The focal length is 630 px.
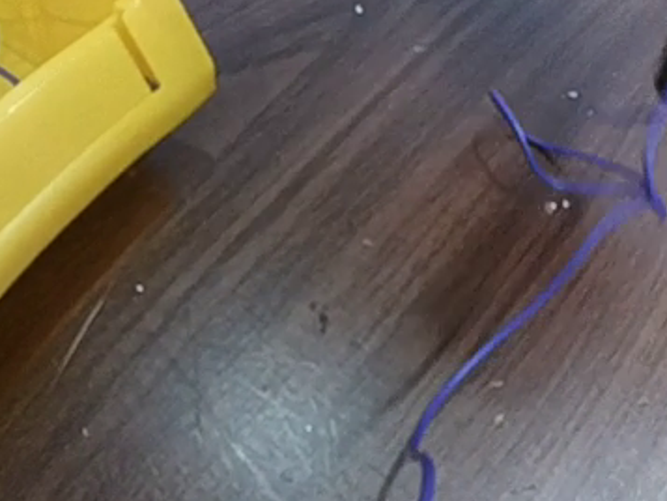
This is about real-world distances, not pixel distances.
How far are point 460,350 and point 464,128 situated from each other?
0.225ft

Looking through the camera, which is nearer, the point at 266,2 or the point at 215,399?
the point at 215,399

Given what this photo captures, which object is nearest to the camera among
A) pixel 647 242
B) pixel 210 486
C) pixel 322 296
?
pixel 210 486

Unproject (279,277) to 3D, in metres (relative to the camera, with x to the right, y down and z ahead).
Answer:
(-0.013, 0.006, 0.149)

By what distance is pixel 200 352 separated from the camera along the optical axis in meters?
0.138

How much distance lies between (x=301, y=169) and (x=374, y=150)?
2.1 cm

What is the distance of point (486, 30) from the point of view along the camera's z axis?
0.202 metres

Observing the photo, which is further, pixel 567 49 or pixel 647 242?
pixel 567 49

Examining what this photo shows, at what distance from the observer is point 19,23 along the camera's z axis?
0.150m

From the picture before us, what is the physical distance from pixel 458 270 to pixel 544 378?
0.113 ft

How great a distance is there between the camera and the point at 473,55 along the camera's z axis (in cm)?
19.5

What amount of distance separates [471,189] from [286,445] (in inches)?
3.33

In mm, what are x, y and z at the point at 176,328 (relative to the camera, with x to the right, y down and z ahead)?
(-36, 17, 140)

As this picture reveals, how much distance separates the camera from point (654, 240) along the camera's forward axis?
6.69 inches

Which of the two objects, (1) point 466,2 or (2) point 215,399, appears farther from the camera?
(1) point 466,2

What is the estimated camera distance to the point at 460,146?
0.175 metres

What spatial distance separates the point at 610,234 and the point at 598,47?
83 mm

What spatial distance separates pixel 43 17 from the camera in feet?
0.465

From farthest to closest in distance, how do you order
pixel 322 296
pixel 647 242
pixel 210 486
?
pixel 647 242, pixel 322 296, pixel 210 486

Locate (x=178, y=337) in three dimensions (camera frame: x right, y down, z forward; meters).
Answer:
(-0.035, 0.019, 0.139)

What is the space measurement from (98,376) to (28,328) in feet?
0.071

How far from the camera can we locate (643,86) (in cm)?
20.3

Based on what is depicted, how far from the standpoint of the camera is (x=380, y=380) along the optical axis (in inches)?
5.50
